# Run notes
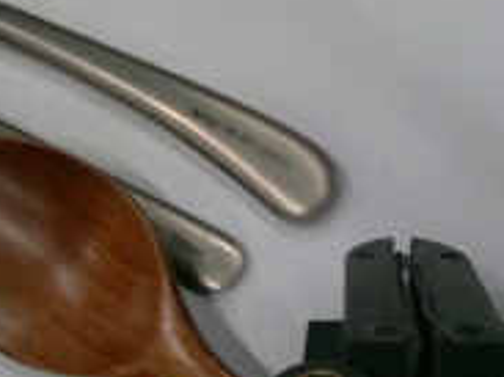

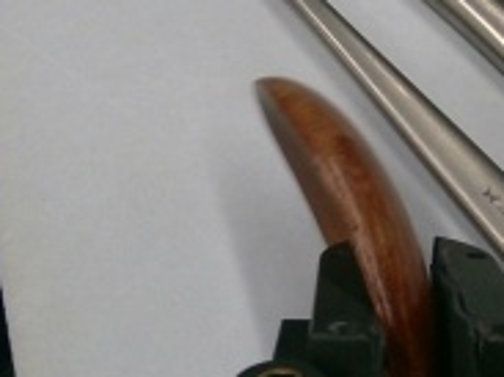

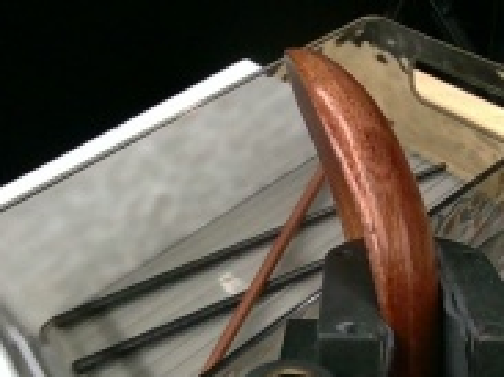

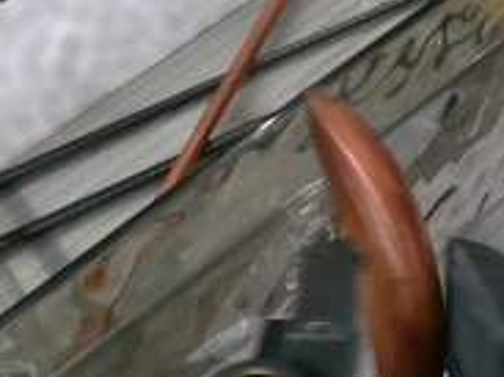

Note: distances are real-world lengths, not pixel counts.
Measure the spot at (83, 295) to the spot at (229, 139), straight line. 12.7 cm
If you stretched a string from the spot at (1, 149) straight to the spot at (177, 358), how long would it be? 18.3 cm
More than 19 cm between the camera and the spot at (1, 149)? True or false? true
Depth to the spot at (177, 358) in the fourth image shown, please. 14.6 cm
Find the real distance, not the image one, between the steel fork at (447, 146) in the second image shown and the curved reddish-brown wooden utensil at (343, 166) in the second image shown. 3.8 cm
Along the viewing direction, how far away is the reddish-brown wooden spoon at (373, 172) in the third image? 8.6 cm
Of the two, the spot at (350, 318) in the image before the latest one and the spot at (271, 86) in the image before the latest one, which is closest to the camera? the spot at (350, 318) in the image before the latest one
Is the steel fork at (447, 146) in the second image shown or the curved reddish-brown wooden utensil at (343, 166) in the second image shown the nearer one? the curved reddish-brown wooden utensil
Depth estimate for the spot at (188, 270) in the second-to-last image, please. 34.2 cm
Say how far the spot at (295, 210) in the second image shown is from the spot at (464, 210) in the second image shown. 3.4 cm
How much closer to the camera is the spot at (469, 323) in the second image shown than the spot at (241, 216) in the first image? 6.7 cm
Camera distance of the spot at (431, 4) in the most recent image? 17.2 cm
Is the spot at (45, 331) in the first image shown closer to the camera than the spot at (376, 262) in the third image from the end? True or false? false
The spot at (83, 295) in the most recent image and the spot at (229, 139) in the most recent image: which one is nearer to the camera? the spot at (83, 295) in the most recent image
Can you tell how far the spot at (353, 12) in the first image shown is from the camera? 15.6 cm
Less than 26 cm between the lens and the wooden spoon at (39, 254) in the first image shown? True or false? true
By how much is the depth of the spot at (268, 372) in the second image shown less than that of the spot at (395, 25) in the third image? 29.1 cm
